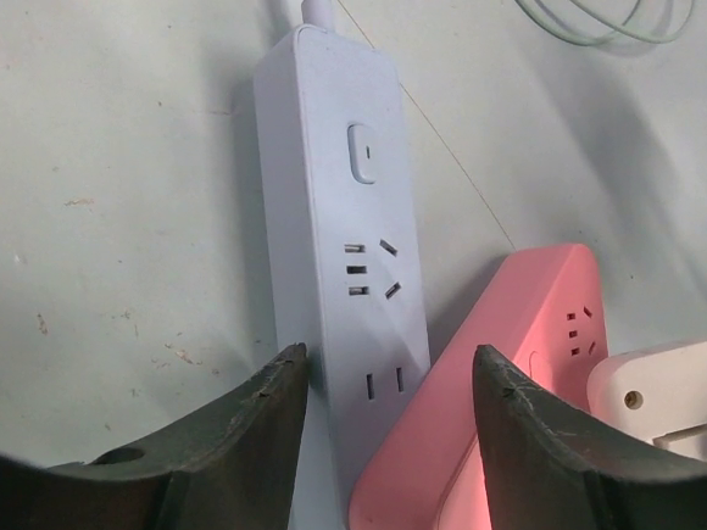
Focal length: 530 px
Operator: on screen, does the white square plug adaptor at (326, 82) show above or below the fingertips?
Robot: above
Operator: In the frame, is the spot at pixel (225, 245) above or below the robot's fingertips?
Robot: above
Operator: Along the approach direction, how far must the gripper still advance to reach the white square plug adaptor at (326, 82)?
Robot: 6.7 cm
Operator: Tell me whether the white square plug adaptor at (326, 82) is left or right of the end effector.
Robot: left
